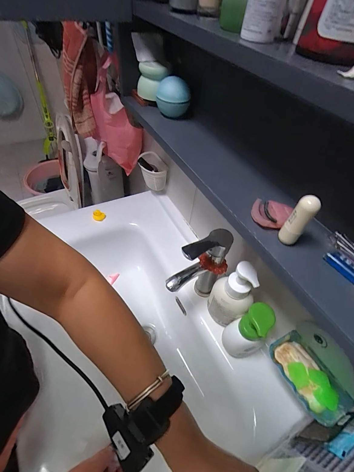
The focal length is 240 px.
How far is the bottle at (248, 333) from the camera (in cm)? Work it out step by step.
Edge pixels: (226, 351), (274, 310)
Actual size ~ 11.8 cm
Apparent size = sqrt((274 - 226)**2 + (351 - 310)**2) = 63 px
Distance from the camera = focal length * actual size / apparent size = 240 * 11.8 / 63 = 45.0 cm
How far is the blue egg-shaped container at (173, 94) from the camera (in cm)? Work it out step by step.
Edge pixels: (173, 75), (173, 119)
Actual size ~ 8.5 cm
Apparent size = 119 - 75 = 44 px
Distance from the camera = focal length * actual size / apparent size = 240 * 8.5 / 44 = 46.4 cm
